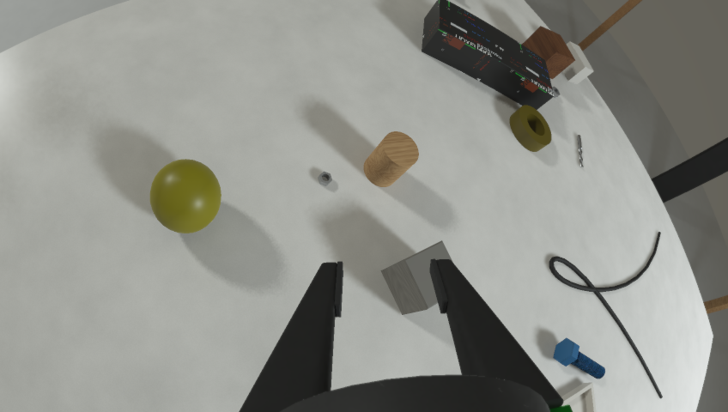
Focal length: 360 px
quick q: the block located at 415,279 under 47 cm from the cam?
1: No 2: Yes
2: Yes
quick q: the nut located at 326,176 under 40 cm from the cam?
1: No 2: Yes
2: Yes
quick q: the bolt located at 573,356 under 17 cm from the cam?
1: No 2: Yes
1: No
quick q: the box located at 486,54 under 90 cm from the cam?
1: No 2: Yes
2: Yes
